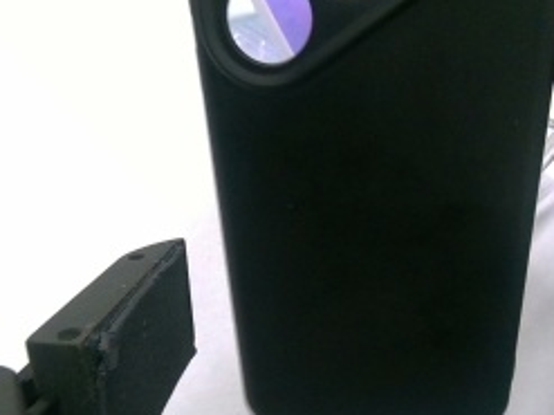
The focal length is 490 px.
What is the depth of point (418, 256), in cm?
11.5
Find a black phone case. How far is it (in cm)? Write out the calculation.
Pixel: (375, 137)
Edge pixels: (220, 210), (532, 210)
Span in pixels = 532 - 220 = 312 px
Real span ≈ 7.2 cm
Depth = focal length * real span / span in pixels = 490 * 7.2 / 312 = 11.3 cm
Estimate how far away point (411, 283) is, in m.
0.118
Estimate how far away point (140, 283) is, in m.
0.084
